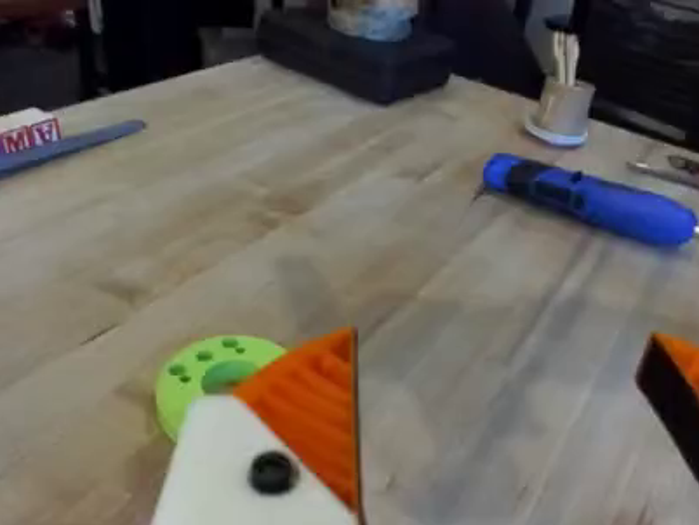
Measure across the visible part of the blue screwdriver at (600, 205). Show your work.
Actual size ~ 4.4 cm
Endpoints: (595, 225), (608, 180)
Size in pixels = sqrt((608 - 595)**2 + (225 - 180)**2) = 47 px
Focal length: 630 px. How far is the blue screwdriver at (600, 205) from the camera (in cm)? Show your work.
Distance = focal length * actual size / size in pixels = 630 * 4.4 / 47 = 59.0 cm
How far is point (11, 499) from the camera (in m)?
0.31
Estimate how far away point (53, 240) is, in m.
0.49
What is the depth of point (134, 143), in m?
0.64
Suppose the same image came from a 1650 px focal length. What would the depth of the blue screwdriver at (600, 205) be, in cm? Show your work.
Distance = focal length * actual size / size in pixels = 1650 * 4.4 / 47 = 154.5 cm
